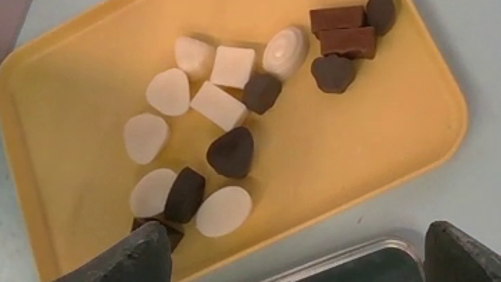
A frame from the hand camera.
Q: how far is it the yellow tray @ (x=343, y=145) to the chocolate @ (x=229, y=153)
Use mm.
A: about 73mm
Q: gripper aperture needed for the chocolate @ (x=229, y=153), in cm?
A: about 3.1cm
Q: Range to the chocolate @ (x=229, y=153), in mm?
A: about 386mm
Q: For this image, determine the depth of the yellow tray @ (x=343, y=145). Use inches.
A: about 15.2in
